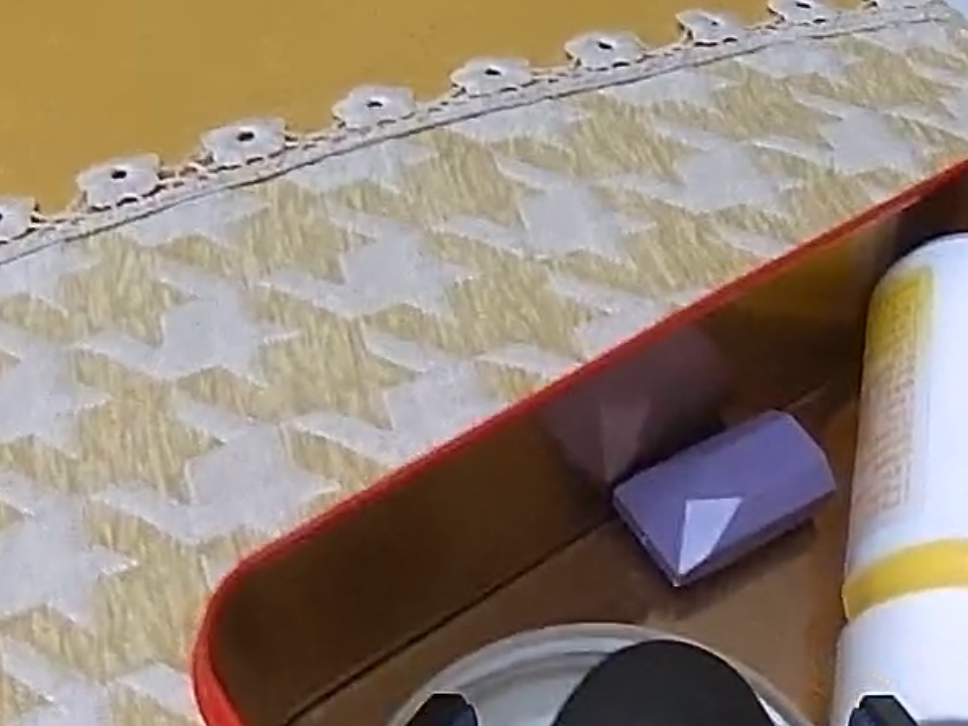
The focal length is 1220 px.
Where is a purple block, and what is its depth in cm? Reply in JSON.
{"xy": [725, 492], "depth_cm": 22.3}
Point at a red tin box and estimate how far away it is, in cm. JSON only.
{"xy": [510, 436], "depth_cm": 18.1}
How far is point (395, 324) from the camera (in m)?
0.269
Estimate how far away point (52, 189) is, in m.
0.284
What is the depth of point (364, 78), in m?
0.321
